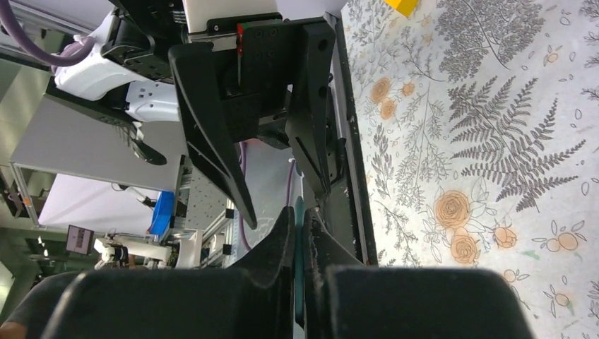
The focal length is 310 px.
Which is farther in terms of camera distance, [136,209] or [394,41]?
[136,209]

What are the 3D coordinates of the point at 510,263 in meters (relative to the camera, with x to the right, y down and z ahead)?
(0.176, 0.077, 0.256)

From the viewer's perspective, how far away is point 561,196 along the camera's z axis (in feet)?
0.772

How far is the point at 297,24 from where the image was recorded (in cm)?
19.5

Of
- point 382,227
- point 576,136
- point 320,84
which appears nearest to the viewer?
point 320,84

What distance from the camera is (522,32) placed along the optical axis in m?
0.289

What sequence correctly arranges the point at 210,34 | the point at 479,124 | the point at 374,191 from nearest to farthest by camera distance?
1. the point at 210,34
2. the point at 479,124
3. the point at 374,191

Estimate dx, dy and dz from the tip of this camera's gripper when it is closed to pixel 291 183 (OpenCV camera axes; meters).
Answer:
(-0.022, 0.004, 0.477)

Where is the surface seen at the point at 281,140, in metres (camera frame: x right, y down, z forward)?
(-0.033, -0.051, 0.481)

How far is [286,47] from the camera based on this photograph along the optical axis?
20.4 cm

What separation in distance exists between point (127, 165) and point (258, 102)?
2285mm

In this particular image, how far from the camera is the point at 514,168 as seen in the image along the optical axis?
26.9 cm

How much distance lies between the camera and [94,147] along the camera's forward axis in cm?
209.2

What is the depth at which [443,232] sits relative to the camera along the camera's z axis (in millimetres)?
316

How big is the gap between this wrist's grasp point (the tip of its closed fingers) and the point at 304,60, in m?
0.107

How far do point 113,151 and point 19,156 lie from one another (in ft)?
1.655

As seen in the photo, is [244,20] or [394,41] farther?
[394,41]

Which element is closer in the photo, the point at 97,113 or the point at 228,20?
the point at 228,20

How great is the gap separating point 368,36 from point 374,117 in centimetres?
16.0

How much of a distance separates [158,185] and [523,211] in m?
2.328

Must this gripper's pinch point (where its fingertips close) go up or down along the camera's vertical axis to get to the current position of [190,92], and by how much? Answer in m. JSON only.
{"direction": "up", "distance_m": 0.064}

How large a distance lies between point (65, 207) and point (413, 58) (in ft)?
9.312

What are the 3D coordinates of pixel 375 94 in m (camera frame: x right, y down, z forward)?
(0.110, -0.117, 0.459)

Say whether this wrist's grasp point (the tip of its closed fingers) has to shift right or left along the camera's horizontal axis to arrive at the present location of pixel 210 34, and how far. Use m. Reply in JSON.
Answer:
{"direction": "left", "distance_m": 0.055}

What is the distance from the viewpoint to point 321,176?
0.742ft

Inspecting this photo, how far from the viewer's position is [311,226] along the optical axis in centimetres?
11.1

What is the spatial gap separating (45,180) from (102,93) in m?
2.288
